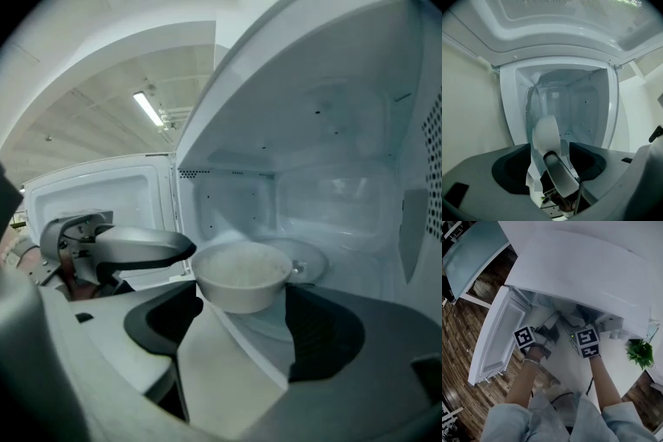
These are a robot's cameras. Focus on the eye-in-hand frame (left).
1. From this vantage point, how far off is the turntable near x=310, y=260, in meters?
0.181 meters.
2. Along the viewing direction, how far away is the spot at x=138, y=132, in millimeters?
3102 millimeters.
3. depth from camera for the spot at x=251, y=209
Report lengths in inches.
12.6 inches.
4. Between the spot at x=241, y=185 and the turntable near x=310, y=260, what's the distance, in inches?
8.3 inches.
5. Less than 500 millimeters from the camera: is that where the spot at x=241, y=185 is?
Yes.
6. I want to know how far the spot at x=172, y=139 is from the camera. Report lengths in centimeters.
328.0 centimeters.
